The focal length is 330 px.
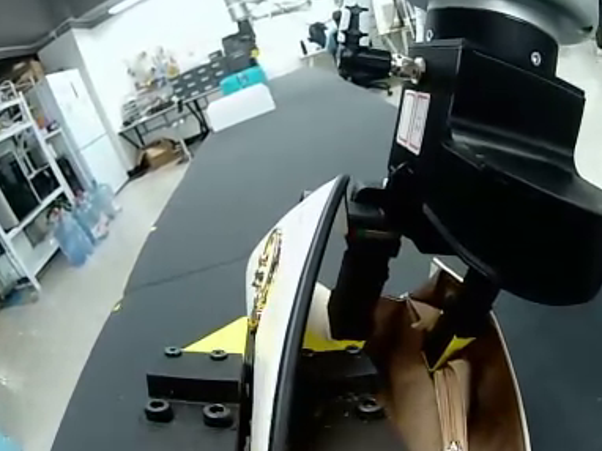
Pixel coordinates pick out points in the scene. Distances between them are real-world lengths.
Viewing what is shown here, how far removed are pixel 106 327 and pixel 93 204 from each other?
11.496 feet

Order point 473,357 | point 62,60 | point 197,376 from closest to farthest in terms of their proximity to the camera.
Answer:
point 197,376
point 473,357
point 62,60

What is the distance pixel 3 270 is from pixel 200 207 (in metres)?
3.322

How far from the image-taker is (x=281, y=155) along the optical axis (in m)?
0.881

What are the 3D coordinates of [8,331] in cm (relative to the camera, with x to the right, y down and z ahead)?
(-257.8, 105.6, 203.4)

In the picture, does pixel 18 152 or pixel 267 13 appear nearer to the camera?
pixel 267 13

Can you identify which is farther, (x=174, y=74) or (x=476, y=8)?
(x=174, y=74)

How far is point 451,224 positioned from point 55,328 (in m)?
2.766

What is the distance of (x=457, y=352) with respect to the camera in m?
0.189

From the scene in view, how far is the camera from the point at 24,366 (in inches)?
63.39

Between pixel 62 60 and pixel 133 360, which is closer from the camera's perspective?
pixel 133 360

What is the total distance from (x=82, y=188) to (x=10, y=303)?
204.3 centimetres

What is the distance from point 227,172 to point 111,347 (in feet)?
1.981

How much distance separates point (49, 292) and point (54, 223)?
2.471 ft

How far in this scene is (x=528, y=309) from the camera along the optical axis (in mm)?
273

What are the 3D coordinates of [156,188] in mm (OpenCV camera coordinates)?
(-1934, -484, 4179)

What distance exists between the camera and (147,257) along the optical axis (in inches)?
24.50

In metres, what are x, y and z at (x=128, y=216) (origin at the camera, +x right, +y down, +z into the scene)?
(-2.018, -0.077, 3.555)

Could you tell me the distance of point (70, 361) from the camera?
1605 millimetres

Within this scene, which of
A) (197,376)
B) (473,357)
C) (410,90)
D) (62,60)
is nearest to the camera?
(197,376)

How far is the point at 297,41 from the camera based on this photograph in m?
4.893

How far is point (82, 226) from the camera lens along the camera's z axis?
2.965 meters

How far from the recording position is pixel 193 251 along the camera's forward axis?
0.590 m
